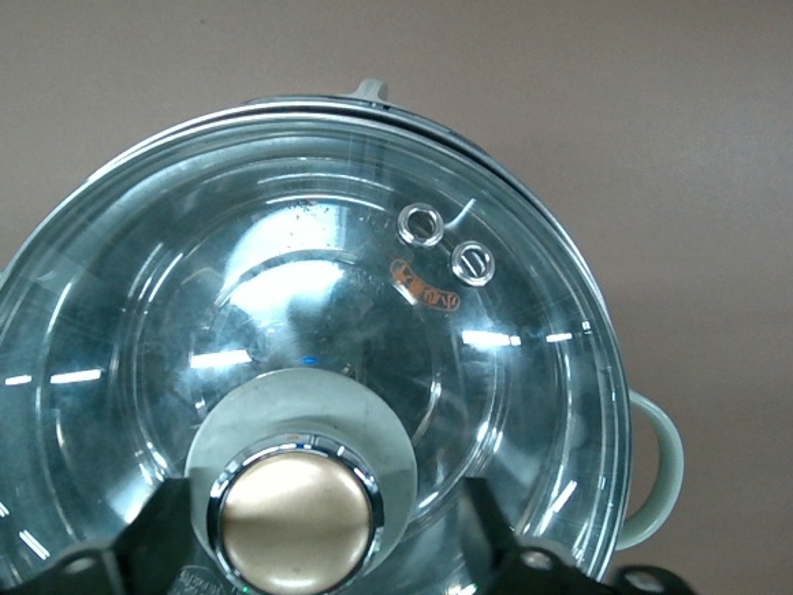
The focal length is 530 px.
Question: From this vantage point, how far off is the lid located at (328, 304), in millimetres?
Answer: 192 mm

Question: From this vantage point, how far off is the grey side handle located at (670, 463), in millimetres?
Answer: 221 mm

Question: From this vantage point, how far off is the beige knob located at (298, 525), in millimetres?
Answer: 133 mm

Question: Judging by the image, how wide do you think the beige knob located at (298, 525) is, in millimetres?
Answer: 38 mm

